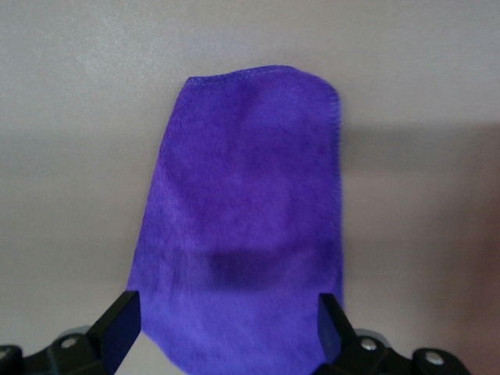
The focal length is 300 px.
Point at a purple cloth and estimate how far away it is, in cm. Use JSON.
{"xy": [238, 251], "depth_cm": 21.7}
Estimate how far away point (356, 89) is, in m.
0.191
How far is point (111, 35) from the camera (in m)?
0.188
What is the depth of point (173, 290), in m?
0.232
